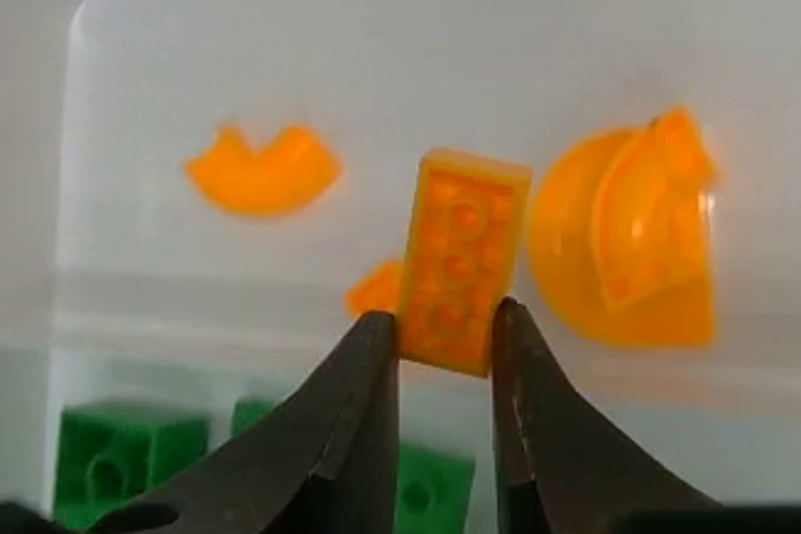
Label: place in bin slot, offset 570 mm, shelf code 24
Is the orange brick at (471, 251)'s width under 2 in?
Yes
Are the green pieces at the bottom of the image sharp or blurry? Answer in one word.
Blurry
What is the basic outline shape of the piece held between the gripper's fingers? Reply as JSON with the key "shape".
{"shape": "rectangle"}
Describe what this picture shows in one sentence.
A gripper with two dark fingers holds an orange toy brick above a pale surface, with more orange pieces and some green bricks around it.
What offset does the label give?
570 mm
